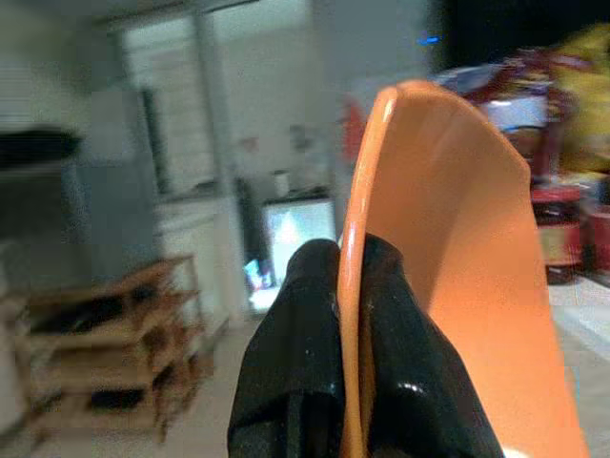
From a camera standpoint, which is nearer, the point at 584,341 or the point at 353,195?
the point at 353,195

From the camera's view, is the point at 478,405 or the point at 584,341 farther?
the point at 584,341

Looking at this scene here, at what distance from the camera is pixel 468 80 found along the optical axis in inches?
21.11

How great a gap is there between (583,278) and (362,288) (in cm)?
49.9

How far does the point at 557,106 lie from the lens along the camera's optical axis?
18.49 inches

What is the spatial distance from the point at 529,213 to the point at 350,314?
0.14 m

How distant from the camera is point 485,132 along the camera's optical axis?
13.9 cm

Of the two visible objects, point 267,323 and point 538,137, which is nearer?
point 267,323

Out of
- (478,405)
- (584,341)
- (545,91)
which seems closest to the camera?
(478,405)

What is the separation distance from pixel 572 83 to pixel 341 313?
0.56 meters

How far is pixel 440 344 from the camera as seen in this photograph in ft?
0.20

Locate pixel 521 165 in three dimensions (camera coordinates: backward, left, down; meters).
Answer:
(-0.160, -0.088, -0.026)

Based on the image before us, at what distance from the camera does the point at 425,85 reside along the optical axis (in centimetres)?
9.5

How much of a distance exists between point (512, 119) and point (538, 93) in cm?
4.5

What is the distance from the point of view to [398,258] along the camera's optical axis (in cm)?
8.1

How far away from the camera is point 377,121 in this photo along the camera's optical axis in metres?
0.08

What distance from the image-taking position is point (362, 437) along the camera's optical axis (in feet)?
0.21

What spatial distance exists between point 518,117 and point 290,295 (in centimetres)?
49.6

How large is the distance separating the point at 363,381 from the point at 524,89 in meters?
0.52

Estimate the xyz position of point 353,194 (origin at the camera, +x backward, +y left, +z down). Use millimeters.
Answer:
(-78, -9, -7)

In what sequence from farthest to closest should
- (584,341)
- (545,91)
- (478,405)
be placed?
1. (545,91)
2. (584,341)
3. (478,405)

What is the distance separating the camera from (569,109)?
0.48 meters

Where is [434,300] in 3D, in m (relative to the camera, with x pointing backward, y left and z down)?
(-0.162, -0.052, 0.030)
